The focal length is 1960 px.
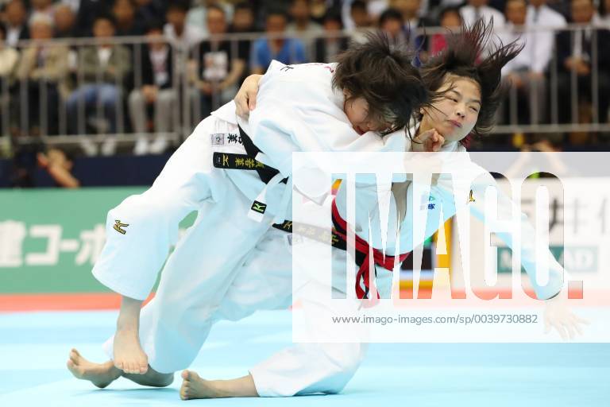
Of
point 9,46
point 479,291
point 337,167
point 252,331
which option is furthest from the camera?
point 9,46

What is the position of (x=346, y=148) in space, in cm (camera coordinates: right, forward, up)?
(13, 627, 18)

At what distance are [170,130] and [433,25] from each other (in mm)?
2672

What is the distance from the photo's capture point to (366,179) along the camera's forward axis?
21.5ft

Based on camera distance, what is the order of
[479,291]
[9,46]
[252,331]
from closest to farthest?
[252,331] < [479,291] < [9,46]

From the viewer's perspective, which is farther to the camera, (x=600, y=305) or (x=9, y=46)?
(x=9, y=46)

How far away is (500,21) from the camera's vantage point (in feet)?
60.5

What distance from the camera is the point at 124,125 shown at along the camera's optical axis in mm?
18891

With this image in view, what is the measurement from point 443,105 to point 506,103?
1107 cm

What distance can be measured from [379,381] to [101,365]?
44.0 inches

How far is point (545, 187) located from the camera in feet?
51.1

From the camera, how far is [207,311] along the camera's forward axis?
732 centimetres

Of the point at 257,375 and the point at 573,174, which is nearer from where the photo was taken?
the point at 257,375

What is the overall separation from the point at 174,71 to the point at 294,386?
11.9 metres

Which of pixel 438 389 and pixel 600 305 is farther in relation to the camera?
pixel 600 305

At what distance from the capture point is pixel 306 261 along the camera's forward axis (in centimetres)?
709

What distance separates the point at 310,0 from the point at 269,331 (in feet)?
28.5

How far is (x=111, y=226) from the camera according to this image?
679cm

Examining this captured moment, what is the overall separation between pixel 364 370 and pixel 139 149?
32.5ft

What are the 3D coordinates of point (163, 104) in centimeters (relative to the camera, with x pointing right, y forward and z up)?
(-134, 1844, 93)

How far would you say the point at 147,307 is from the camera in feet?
24.7

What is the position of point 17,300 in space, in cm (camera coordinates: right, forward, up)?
(-228, 1549, -76)

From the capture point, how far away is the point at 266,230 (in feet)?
23.8
